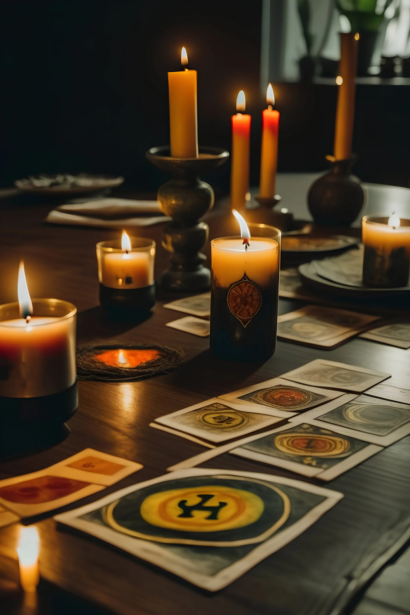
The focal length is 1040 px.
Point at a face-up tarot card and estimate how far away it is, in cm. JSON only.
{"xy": [205, 521], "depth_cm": 60.9}
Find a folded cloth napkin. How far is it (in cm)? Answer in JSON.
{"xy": [108, 213], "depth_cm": 130.4}
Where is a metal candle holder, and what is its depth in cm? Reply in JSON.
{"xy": [185, 215], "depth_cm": 95.7}
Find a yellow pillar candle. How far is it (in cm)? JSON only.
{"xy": [346, 96], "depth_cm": 121.5}
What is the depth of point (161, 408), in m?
0.725
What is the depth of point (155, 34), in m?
1.675
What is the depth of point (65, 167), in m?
1.774
